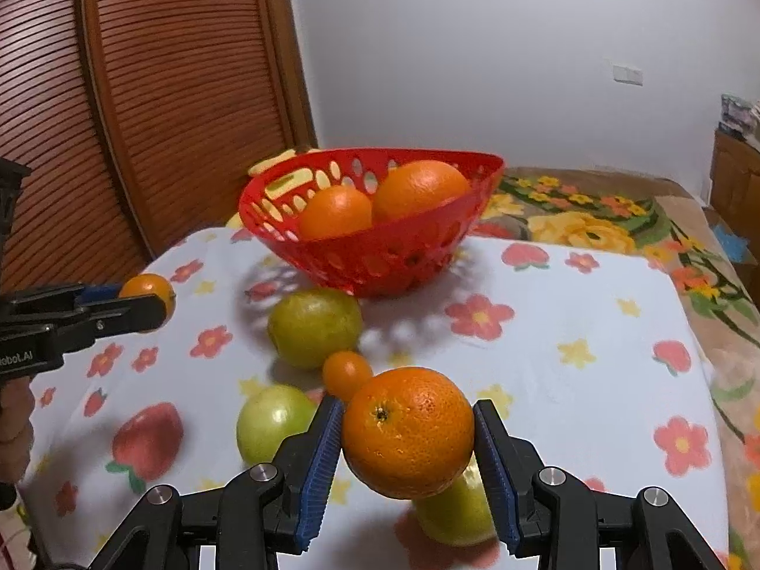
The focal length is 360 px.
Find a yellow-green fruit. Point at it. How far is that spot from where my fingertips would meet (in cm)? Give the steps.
Where the fingertips would meet: at (410, 410), depth ≈ 12.9 cm
Yellow-green fruit: at (316, 323), depth ≈ 22.8 cm
Ahead = object depth − fingertip depth = 22.8 − 12.9 = 9.9 cm
Right of the fingertips ≈ -5.9 cm
Down from the fingertips ≈ -2.8 cm
Distance = √(ahead² + right² + down²) = √(9.9² + (-5.9)² + (-2.8)²) = 11.9 cm
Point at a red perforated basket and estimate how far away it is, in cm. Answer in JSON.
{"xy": [391, 258], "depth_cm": 24.8}
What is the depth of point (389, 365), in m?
0.254
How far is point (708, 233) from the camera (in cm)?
85.5
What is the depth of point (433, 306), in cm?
29.9
